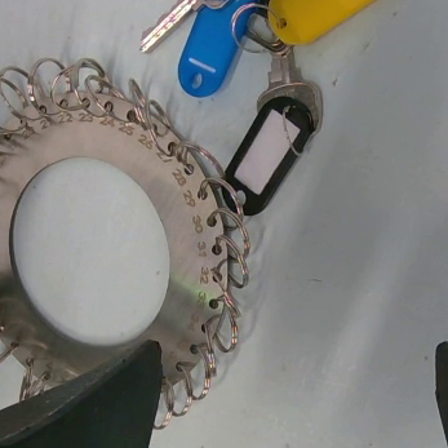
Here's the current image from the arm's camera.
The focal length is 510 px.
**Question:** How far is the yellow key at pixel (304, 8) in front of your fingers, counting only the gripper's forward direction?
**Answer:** 10.5 cm.

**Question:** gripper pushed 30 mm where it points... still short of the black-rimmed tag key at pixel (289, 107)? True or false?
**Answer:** True.

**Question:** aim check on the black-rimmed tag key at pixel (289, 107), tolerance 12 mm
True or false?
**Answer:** False.

